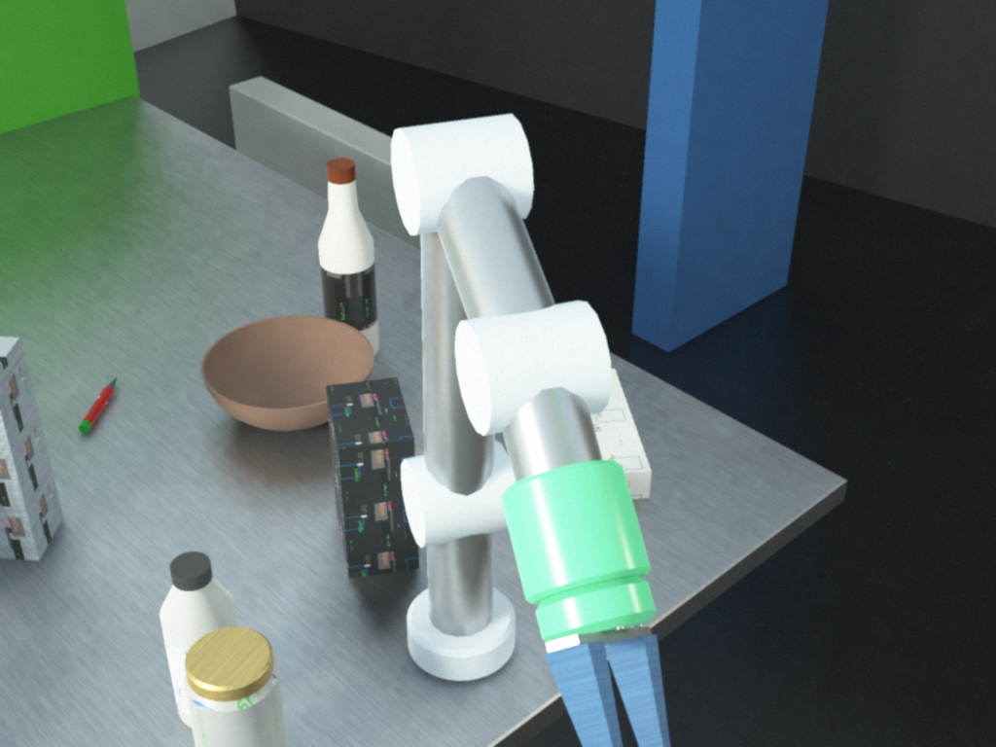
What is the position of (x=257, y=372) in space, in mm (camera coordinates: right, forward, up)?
(-265, 1428, 2)

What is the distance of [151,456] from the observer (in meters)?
1.324

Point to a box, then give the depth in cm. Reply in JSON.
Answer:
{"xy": [372, 476], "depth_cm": 111.6}

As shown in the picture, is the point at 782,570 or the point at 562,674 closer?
the point at 562,674

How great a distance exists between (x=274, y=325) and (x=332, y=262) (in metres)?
0.103

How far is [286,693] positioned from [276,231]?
0.817m

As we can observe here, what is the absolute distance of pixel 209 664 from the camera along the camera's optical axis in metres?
0.906

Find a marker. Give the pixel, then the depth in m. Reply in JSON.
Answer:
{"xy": [97, 408], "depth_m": 1.377}

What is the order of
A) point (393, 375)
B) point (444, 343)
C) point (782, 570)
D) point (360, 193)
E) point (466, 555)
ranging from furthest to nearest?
point (360, 193) → point (782, 570) → point (393, 375) → point (466, 555) → point (444, 343)

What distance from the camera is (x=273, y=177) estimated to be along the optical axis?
1868 mm

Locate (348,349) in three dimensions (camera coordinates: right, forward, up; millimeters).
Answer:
(-164, 1427, 26)

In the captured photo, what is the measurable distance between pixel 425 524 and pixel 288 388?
484mm

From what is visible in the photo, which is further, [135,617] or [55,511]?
[55,511]

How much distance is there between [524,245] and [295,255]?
36.30 inches

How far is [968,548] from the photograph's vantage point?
7.473 ft

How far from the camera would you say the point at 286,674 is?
108.0 centimetres

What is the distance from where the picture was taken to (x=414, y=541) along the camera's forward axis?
116.7 centimetres

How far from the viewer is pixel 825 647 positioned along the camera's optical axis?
6.822 ft

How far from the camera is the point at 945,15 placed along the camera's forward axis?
3111 mm
